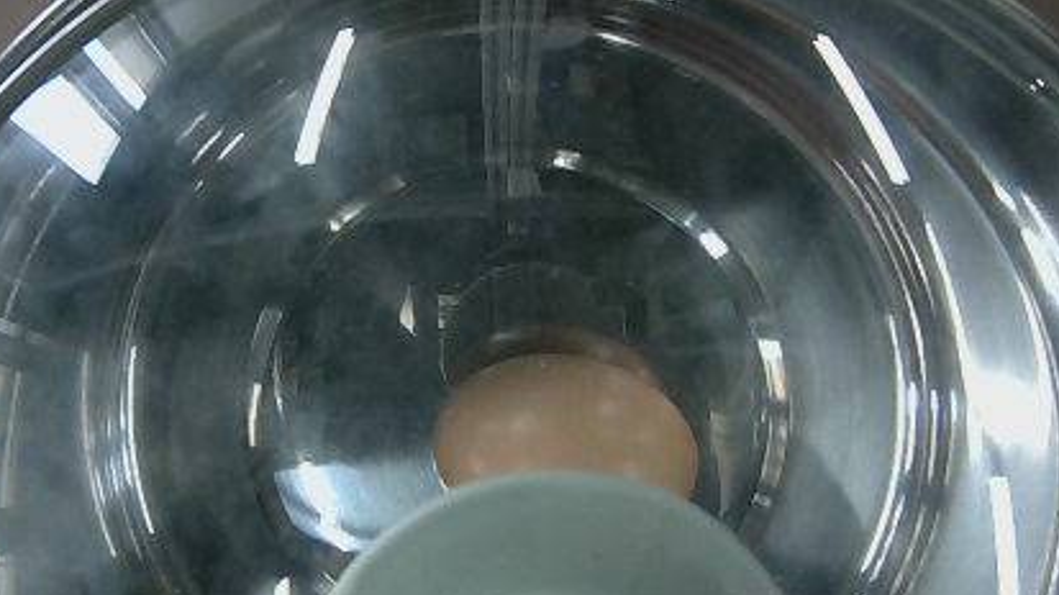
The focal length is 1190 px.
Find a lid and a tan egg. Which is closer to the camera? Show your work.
Lid: pixel (514, 67), depth ≈ 22.2 cm
Tan egg: pixel (547, 409), depth ≈ 24.7 cm
Comparison: 22.2 < 24.7
Closer to the camera: lid
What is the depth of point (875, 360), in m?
0.24
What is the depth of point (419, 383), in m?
0.26
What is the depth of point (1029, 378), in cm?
21.2
